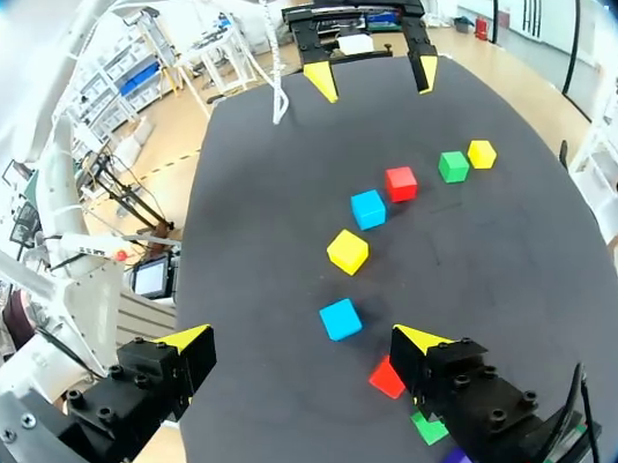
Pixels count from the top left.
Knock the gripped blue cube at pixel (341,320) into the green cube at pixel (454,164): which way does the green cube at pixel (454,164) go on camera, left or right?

Right.

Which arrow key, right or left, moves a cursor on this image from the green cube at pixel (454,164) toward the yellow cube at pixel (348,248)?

Left.

